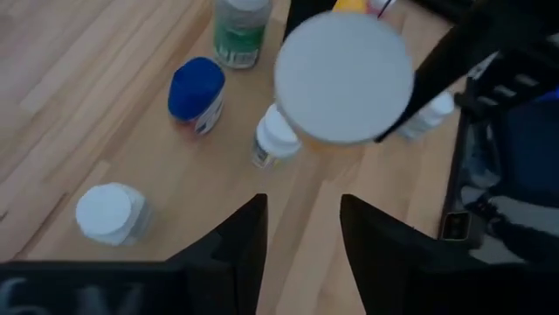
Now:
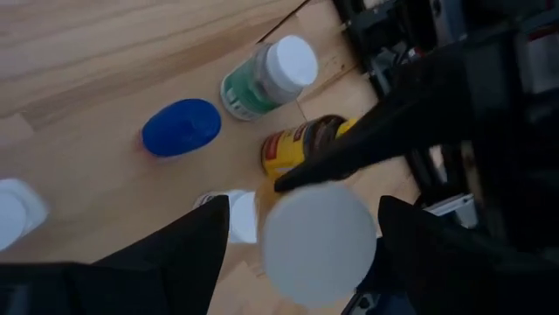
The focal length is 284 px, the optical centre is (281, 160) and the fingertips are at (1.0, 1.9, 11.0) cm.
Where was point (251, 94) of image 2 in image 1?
[233, 34]
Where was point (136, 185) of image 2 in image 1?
[196, 162]
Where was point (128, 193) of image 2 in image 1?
[194, 170]
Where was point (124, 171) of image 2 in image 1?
[182, 156]
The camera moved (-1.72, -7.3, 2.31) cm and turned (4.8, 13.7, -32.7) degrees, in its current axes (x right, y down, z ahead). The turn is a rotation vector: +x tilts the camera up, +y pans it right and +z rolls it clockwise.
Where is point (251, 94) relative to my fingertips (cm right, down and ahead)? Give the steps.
Match in image 1: (233, 34)
Lens distortion: small
Corrected for the turn = (233, 34) rotated by (-4.8, -13.7, 32.7) degrees = (238, 32)
Parallax in y = 32 - 94 = -62 px
Pixels from centre = 32 - 160 = -128 px
Depth = (focal length * move down - pixels from centre * move ahead) / parallax = (284 * (-7.3) - (-128) * 2.31) / (-62) = (-2073.2 - (-295.68)) / (-62) = -1777.52 / (-62) = 28.7 cm
Right of the camera = (x - centre x) * depth / focal length = (251 - 281) * 28.7 / 284 = -3.0 cm
Down from the camera = (y - centre y) * depth / focal length = (94 - 160) * 28.7 / 284 = -6.7 cm
From the fingertips = (right, down, depth) - fingertips = (-3.0, -6.7, 28.7) - (1.0, 1.9, 11.0) = (-4.0, -8.6, 17.7) cm
Between the fingers? no
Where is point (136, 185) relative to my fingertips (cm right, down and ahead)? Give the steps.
Match in image 1: (196, 162)
Lens distortion: small
Corrected for the turn = (196, 162) rotated by (-4.8, -13.7, 32.7) degrees = (126, 115)
Parallax in y = 115 - 185 = -70 px
Pixels from centre = 115 - 160 = -45 px
Depth = (focal length * move down - pixels from centre * move ahead) / parallax = (284 * (-7.3) - (-45) * 2.31) / (-70) = (-2073.2 - (-103.95)) / (-70) = -1969.25 / (-70) = 28.1 cm
Right of the camera ~ -14.5 cm
Down from the camera ~ 2.6 cm
From the fingertips = (right, down, depth) - fingertips = (-14.5, 2.6, 28.1) - (1.0, 1.9, 11.0) = (-15.5, 0.7, 17.1) cm
Between the fingers? no
